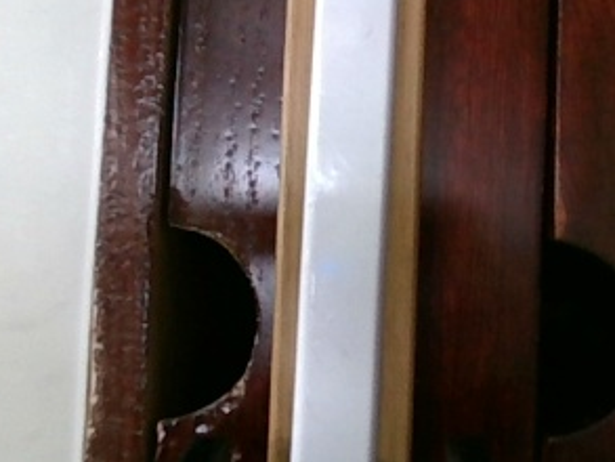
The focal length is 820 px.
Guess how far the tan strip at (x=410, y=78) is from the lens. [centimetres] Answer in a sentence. The tan strip at (x=410, y=78) sits 15.8 centimeters from the camera.
